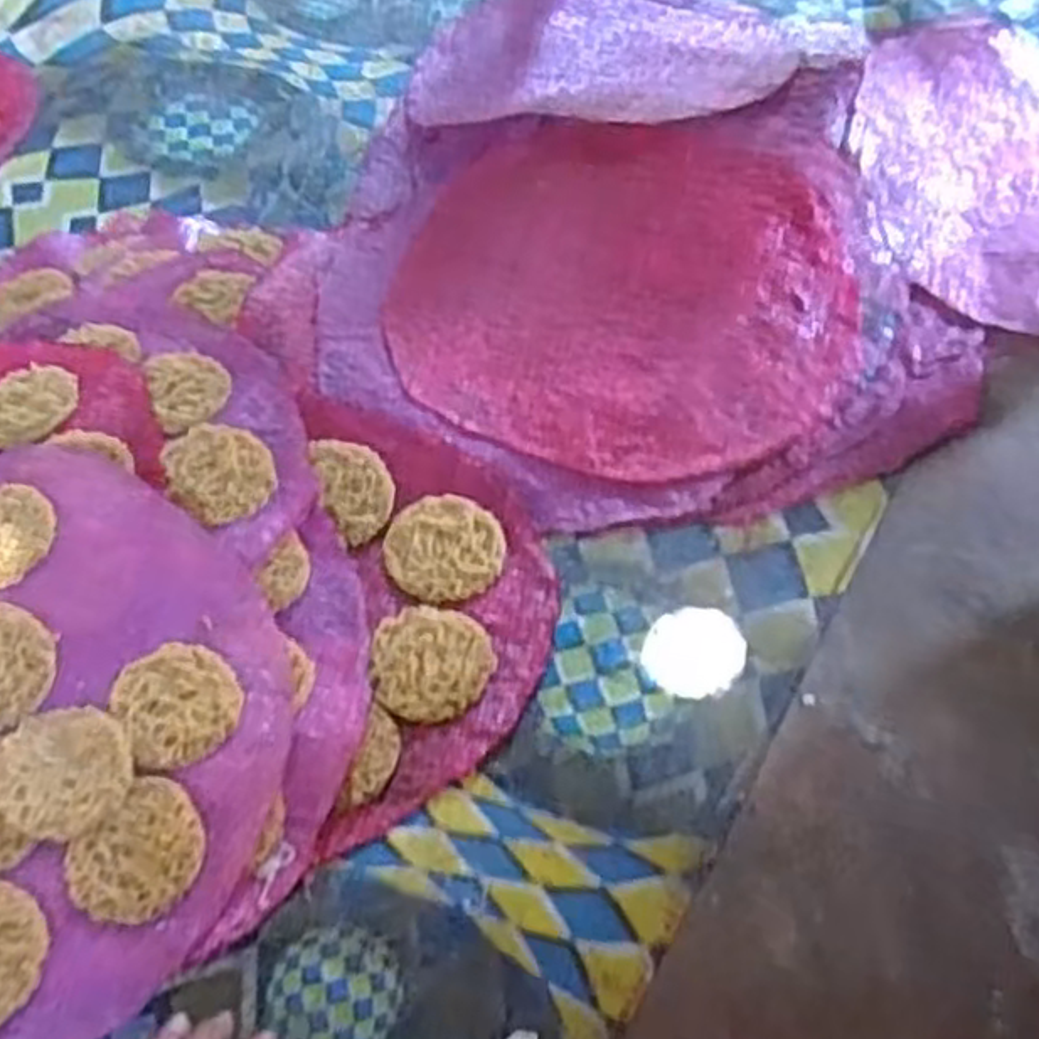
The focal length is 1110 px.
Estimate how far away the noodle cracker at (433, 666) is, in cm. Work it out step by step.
Endpoints: (370, 665), (497, 665)
Real size ≈ 7.8 cm
Size in the image = 497 − 370 = 127 px
Distance = focal length × real size / size in the image = 1110 × 7.8 / 127 = 68.2 cm
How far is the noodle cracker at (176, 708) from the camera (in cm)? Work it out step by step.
Endpoints: (125, 729), (236, 674)
Real size ≈ 7.2 cm
Size in the image = √((236 − 125)² + (729 − 674)²) = 124 px
Distance = focal length × real size / size in the image = 1110 × 7.2 / 124 = 64.5 cm
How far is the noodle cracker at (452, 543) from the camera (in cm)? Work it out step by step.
Endpoints: (381, 549), (507, 549)
Real size ≈ 8.3 cm
Size in the image = 507 − 381 = 126 px
Distance = focal length × real size / size in the image = 1110 × 8.3 / 126 = 73.1 cm
